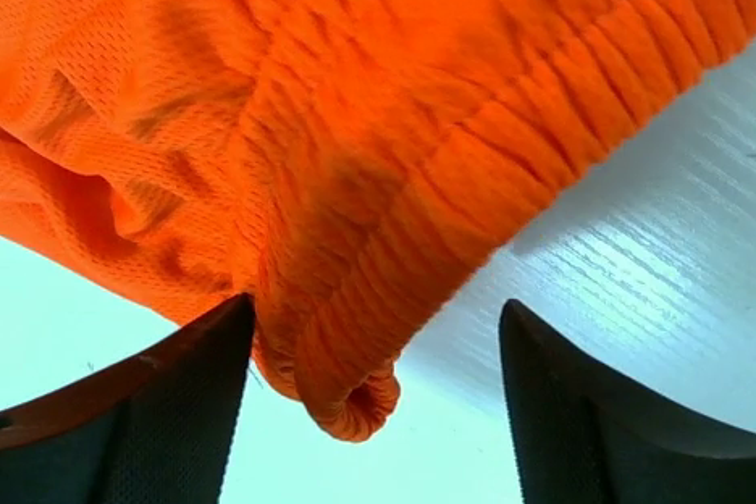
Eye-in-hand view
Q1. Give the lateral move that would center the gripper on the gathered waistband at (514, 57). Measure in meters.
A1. Close to 0.024 m to the right.

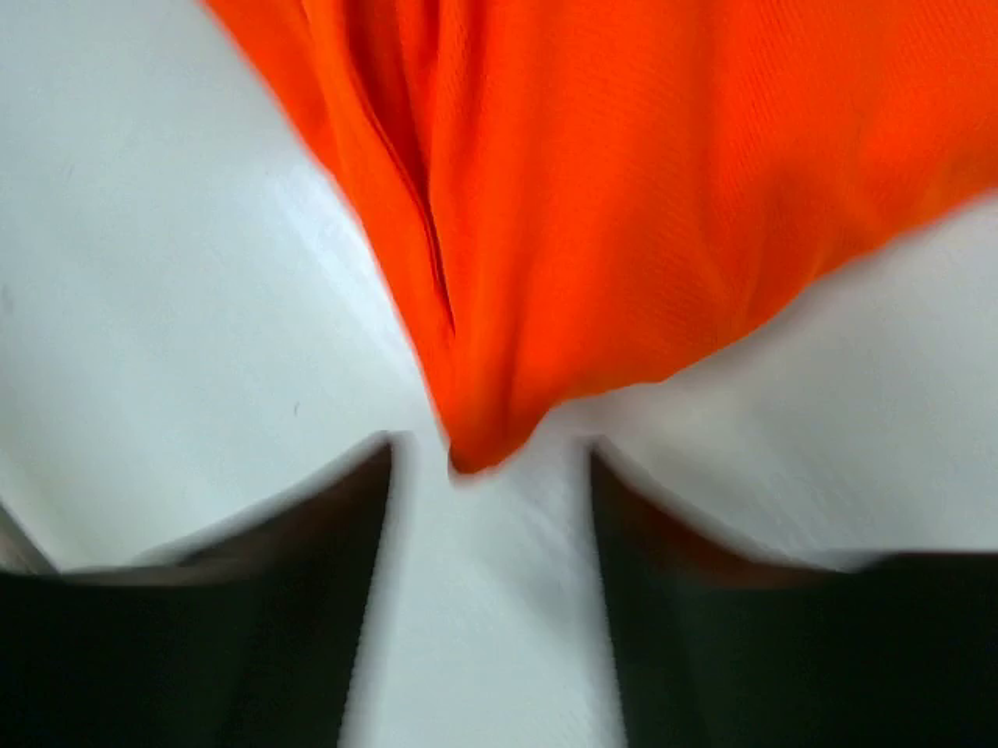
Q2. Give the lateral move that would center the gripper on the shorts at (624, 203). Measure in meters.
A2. Close to 0.032 m to the right.

